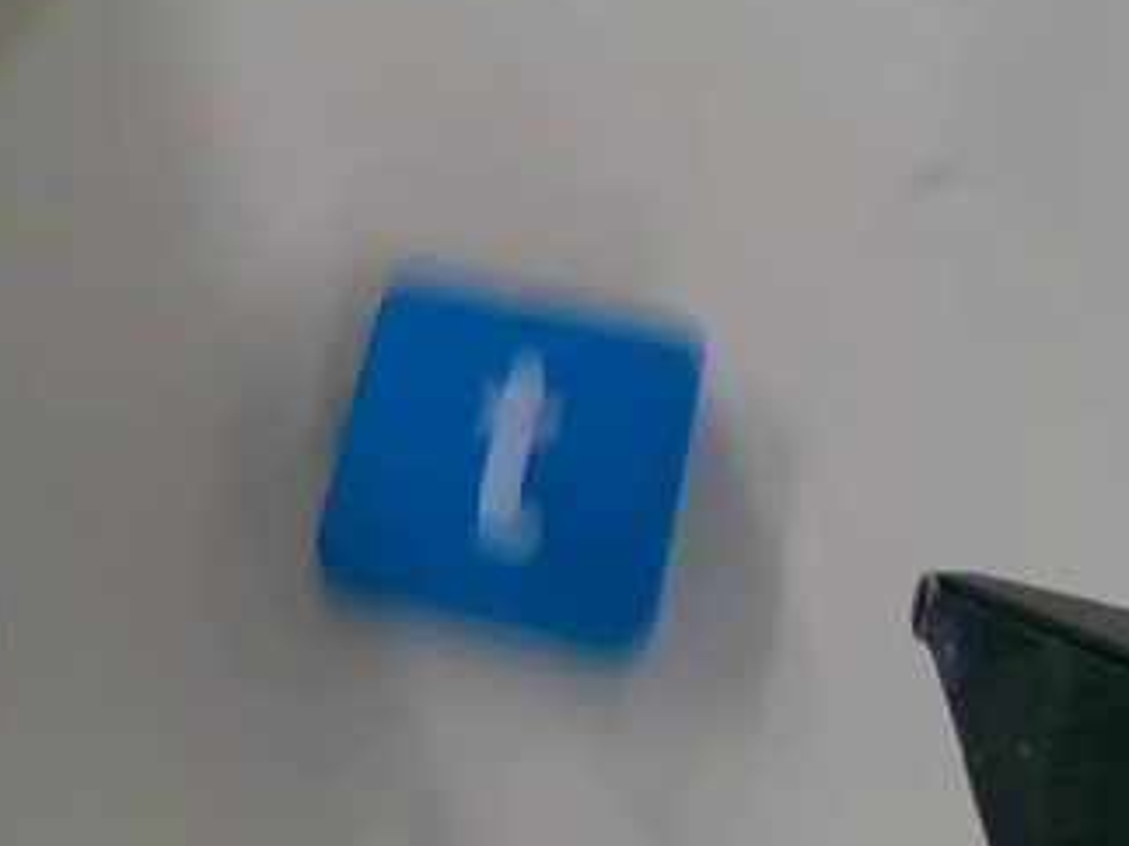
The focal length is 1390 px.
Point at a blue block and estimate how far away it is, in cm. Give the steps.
Position in the image: (515, 449)
Opposite edges: (348, 428), (680, 497)
Apparent size = √((680 - 348)² + (497 - 428)²) = 339 px
Physical size ≈ 3.4 cm
Distance from the camera = focal length × physical size / apparent size = 1390 × 3.4 / 339 = 13.9 cm
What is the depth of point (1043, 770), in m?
0.088
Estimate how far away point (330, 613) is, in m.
0.146
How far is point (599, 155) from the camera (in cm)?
16.2
